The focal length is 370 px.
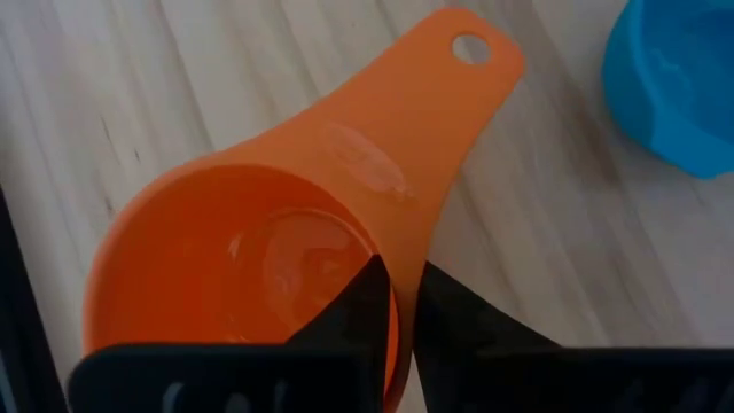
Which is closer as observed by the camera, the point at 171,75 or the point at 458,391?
the point at 458,391

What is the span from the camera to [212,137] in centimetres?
17.2

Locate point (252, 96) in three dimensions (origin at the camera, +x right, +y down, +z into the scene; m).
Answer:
(-0.053, -0.051, 0.167)

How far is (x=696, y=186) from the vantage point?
124 millimetres

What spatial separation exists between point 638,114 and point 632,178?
0.111 feet

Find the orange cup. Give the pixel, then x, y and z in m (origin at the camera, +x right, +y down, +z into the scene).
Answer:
[287, 240], at (-0.029, 0.010, 0.129)

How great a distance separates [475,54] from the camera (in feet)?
0.463

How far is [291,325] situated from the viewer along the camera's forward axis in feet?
0.424

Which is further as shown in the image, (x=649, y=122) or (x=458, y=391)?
(x=649, y=122)

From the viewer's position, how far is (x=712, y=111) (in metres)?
0.118

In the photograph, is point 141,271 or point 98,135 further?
point 98,135

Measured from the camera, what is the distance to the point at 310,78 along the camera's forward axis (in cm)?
16.0

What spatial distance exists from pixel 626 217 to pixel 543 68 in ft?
0.202

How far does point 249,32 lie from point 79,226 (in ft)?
0.435

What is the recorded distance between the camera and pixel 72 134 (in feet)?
0.634

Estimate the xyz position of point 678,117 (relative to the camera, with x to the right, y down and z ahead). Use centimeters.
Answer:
(7.7, -2.3, 9.1)

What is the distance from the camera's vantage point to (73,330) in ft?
0.622

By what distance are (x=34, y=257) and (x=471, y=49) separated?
24.2 centimetres
